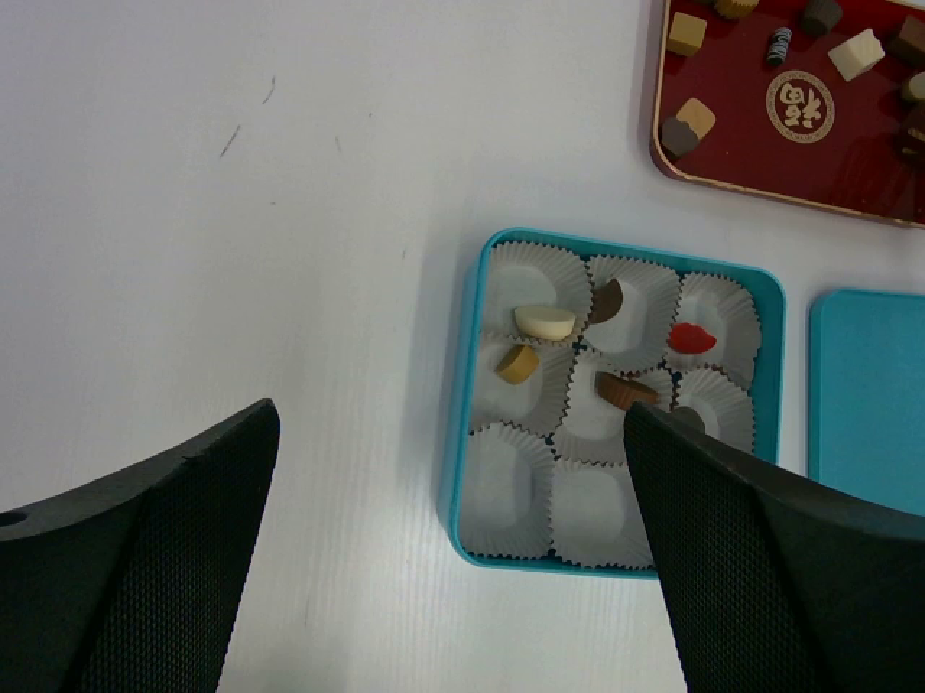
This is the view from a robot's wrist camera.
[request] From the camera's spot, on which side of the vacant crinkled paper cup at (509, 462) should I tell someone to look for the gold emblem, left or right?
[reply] right
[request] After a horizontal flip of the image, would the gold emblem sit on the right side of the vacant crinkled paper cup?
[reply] no
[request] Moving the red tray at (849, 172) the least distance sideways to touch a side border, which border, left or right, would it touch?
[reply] right
